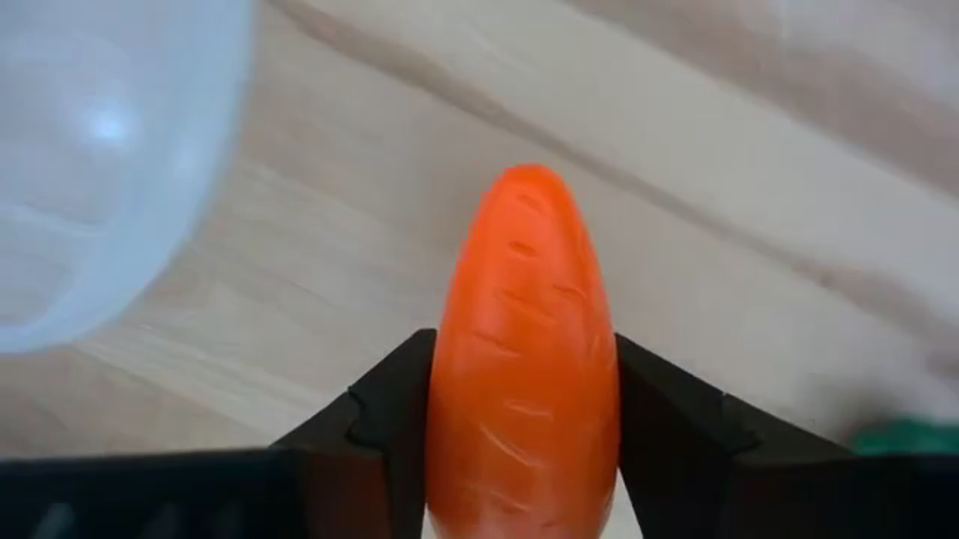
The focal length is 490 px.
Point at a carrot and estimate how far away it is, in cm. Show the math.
Location: (525, 384)
Endpoints: (435, 351), (615, 351)
Apparent size = 615 - 435 = 180 px
Actual size: about 3.0 cm
Distance = focal length * actual size / apparent size = 490 * 3.0 / 180 = 8.2 cm
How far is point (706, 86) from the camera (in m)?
0.160
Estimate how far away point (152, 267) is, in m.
0.172
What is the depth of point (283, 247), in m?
0.172
